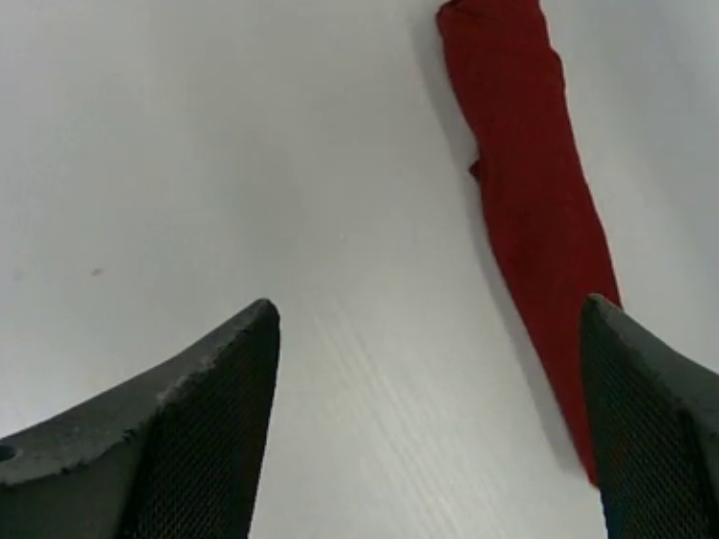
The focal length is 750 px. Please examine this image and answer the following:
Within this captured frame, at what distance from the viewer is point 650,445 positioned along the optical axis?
9.9cm

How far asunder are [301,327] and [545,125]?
0.142 metres

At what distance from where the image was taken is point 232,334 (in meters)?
0.125

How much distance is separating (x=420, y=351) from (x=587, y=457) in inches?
3.94

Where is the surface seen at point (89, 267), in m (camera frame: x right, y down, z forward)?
(-0.110, -0.001, 0.321)

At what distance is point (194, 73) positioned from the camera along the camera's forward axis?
1.094ft

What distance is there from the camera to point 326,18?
34.8 cm

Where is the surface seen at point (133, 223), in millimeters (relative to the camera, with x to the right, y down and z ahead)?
(-94, -20, 325)

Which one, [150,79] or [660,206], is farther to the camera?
[660,206]

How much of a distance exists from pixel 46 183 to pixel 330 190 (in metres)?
0.118

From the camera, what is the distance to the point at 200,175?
332mm

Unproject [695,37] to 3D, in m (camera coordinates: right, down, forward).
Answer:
(0.189, -0.130, 0.399)

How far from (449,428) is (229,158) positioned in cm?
16.0

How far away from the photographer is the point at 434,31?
36.1cm

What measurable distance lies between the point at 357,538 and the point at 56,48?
0.812 feet

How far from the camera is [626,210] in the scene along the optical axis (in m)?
0.384

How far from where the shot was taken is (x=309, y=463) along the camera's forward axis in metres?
0.340

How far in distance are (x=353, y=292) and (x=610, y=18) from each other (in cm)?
20.4

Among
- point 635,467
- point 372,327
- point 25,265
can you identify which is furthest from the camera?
point 372,327

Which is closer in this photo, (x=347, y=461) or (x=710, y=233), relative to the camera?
(x=347, y=461)

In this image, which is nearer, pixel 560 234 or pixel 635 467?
pixel 635 467

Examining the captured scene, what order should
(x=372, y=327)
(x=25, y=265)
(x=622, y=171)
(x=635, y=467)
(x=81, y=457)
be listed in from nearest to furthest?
(x=81, y=457), (x=635, y=467), (x=25, y=265), (x=372, y=327), (x=622, y=171)

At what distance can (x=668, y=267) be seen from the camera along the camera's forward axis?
1.276ft
